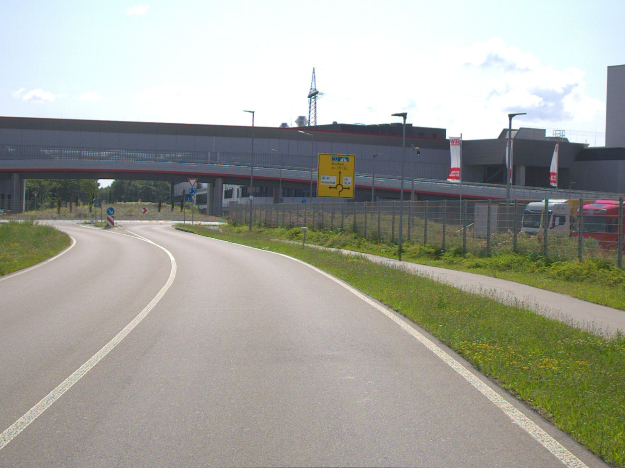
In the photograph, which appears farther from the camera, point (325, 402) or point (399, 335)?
point (399, 335)

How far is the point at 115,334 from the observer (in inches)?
645

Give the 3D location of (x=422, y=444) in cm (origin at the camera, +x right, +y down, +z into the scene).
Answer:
(74, 140, 892)

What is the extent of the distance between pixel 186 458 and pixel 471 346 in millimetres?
6607

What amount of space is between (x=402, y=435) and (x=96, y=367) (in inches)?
182

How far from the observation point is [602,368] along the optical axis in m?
13.0

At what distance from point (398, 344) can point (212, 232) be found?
63.4 meters

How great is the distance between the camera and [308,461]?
8202mm

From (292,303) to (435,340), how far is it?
6.16m

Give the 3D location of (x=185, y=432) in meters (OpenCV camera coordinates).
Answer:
(-0.88, 1.36, 9.24)

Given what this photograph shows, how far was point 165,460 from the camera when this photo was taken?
823 cm

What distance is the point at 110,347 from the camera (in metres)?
14.7

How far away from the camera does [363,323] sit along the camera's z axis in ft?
58.4

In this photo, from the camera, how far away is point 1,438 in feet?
29.6

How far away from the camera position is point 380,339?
51.4 ft

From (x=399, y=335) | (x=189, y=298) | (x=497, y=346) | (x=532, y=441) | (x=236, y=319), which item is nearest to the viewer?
(x=532, y=441)

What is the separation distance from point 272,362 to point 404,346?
214cm

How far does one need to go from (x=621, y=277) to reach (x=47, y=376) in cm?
1938

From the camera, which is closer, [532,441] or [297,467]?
[297,467]

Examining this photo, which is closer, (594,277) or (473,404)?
(473,404)

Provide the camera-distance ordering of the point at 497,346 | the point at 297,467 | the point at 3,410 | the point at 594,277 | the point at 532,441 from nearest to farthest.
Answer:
the point at 297,467 < the point at 532,441 < the point at 3,410 < the point at 497,346 < the point at 594,277

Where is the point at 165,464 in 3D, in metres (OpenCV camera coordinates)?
(-0.89, 1.39, 8.16)

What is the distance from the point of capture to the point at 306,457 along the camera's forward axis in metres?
8.31
